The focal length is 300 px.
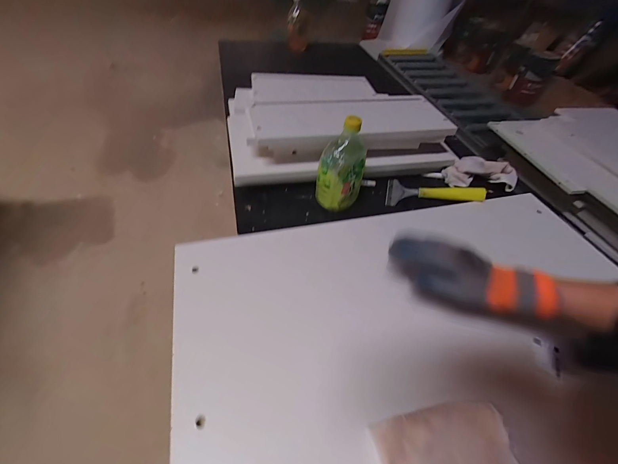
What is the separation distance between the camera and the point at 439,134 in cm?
67.8

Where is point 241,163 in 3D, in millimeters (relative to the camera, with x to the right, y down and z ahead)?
(-145, -149, 645)

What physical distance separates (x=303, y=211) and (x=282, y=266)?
0.156 m

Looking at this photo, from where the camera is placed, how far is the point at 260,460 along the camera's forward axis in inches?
13.27

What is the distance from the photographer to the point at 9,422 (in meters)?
1.074

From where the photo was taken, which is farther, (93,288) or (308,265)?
(93,288)

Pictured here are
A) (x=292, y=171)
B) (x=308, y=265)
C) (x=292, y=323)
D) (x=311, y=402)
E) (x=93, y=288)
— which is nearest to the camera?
(x=311, y=402)

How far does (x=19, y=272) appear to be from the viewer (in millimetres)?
1331

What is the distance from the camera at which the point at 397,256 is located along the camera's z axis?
449 mm

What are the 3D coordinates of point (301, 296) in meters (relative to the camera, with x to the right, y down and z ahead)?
(-0.013, 0.110, 0.511)

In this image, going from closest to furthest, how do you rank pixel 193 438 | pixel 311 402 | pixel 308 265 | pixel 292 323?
pixel 193 438, pixel 311 402, pixel 292 323, pixel 308 265

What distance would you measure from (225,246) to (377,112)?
533 mm

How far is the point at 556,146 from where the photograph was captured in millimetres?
1390

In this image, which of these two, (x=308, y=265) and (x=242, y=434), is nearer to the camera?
(x=242, y=434)

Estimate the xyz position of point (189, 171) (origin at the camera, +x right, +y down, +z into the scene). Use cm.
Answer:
(-67.5, -34.2, 167.5)

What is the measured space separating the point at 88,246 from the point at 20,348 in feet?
1.587

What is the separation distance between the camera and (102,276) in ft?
4.663

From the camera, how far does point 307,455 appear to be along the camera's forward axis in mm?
345

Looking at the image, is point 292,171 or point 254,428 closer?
point 254,428

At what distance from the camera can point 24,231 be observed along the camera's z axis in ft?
4.620

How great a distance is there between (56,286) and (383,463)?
1600mm

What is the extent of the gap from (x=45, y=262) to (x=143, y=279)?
1.404 ft

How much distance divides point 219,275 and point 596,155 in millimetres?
1704
